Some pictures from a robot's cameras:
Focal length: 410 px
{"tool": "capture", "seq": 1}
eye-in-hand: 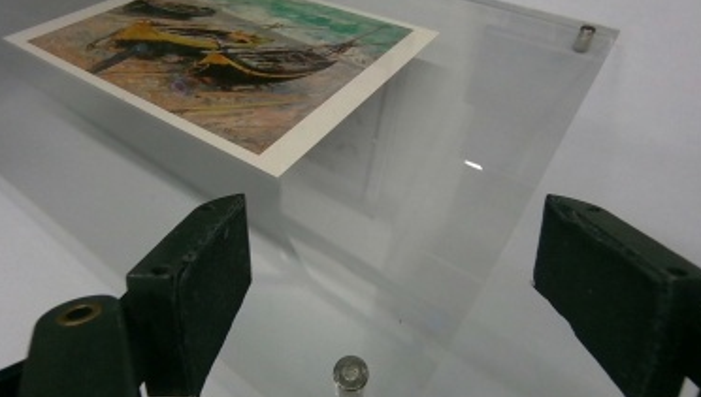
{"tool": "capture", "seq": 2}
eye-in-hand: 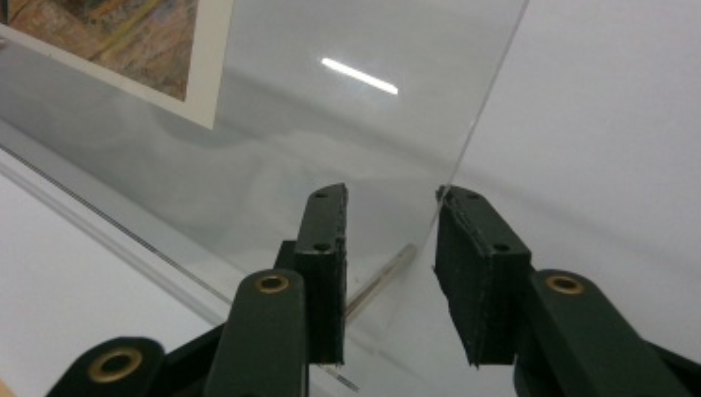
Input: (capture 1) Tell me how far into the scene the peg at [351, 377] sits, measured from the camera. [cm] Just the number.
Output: 9.0
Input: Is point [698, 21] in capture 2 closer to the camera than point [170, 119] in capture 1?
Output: No
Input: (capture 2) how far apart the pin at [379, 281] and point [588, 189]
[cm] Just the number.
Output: 10.7
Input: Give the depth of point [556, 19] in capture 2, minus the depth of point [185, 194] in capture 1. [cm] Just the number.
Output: 5.7
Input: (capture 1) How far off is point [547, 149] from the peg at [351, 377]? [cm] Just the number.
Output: 14.9
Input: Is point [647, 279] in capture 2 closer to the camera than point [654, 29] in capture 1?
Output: Yes
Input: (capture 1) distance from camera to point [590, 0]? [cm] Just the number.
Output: 23.8
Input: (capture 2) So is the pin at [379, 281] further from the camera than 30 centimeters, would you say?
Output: No
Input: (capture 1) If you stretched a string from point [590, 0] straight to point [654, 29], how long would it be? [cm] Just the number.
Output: 4.0
